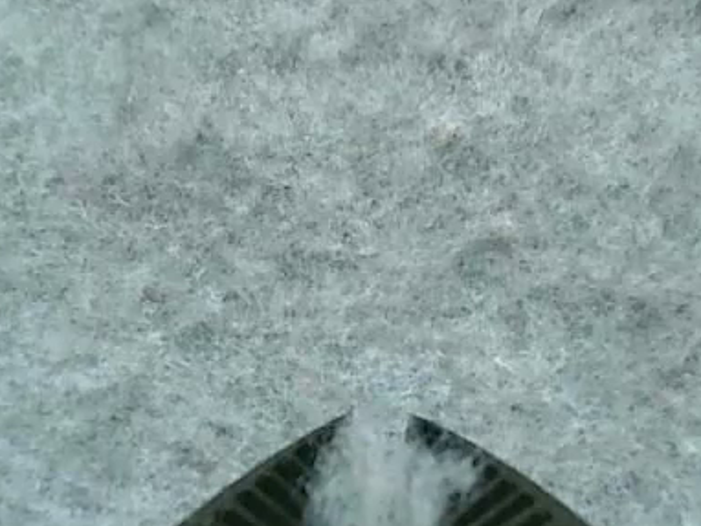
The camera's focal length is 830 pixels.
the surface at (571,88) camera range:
14 cm
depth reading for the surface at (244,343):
14 cm
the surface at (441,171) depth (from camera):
14 cm
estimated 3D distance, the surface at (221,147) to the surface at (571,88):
6 cm
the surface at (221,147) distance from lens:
15 cm
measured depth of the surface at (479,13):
14 cm
